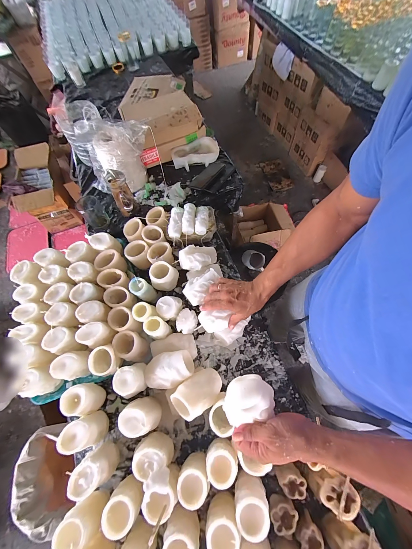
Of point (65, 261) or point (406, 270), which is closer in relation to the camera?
point (406, 270)

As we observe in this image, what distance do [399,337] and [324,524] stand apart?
1.620ft

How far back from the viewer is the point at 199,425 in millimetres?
540

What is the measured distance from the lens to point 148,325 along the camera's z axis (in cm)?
54.6

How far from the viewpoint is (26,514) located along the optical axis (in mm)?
616

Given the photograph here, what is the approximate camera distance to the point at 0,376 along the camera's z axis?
121.1cm

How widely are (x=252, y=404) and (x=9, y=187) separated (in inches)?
69.37

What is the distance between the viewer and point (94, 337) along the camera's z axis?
0.538m

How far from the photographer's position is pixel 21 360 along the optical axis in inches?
20.75

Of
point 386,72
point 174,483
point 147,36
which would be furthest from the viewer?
point 147,36

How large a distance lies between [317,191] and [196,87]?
1.734m

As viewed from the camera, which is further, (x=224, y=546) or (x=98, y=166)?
(x=98, y=166)

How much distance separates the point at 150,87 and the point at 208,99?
1.537 meters

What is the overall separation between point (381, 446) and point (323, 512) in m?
0.302

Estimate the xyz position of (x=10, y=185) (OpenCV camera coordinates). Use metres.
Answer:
(-1.202, -0.546, 1.298)

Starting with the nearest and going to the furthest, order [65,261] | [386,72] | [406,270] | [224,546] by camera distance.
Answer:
1. [406,270]
2. [224,546]
3. [65,261]
4. [386,72]

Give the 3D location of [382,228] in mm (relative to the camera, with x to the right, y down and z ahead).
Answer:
(179, -46, 215)

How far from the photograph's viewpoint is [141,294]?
58.9cm

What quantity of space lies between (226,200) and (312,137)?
1.238 meters

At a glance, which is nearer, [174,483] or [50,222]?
[174,483]

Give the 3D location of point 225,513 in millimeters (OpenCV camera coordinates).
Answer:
(36, 453, 401)

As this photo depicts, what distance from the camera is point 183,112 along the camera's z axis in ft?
2.389

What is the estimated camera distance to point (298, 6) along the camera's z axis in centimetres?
137.3
